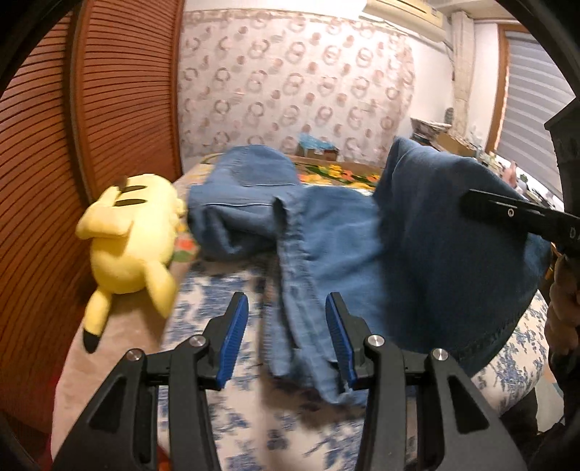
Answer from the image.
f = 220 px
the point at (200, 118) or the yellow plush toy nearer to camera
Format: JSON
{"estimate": "yellow plush toy"}
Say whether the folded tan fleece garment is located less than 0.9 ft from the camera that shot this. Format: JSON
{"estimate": null}
